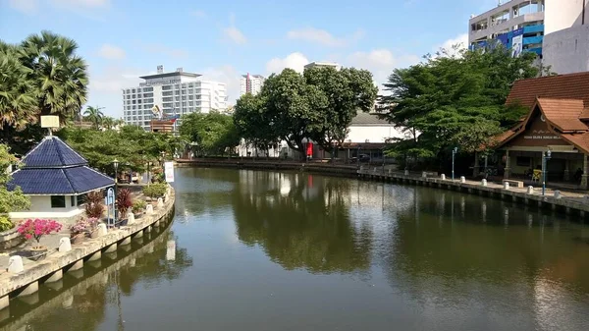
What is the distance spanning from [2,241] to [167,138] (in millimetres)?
24107

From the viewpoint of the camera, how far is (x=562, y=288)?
15930 millimetres

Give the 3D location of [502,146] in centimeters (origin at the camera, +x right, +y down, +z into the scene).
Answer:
(1688, -152, 3941)

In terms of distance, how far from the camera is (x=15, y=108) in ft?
79.3

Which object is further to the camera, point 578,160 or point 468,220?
point 578,160

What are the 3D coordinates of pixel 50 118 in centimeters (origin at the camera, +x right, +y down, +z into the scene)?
(-1188, -229, 2361)

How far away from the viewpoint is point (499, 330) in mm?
12664

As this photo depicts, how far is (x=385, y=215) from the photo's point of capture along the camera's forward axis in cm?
2980

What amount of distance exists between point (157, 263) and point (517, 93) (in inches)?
1434

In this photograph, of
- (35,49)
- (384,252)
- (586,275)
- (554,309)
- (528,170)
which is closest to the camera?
(554,309)

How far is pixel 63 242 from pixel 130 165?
17.5 meters

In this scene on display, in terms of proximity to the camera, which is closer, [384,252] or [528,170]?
[384,252]

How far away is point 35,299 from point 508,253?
58.8 ft

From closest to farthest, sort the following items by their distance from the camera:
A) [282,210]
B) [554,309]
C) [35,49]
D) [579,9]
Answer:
[554,309]
[35,49]
[282,210]
[579,9]

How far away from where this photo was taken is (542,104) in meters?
34.9

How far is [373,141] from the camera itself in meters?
69.9

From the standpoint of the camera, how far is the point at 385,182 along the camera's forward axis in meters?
48.8

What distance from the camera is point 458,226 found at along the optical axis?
26.1m

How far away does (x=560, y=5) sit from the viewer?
63719 millimetres

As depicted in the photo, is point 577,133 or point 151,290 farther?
point 577,133

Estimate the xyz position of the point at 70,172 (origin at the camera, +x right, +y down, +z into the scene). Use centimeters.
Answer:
(-1058, 32, 2286)

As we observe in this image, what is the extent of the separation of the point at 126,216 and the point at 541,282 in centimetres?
1824

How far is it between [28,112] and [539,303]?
24.8 meters
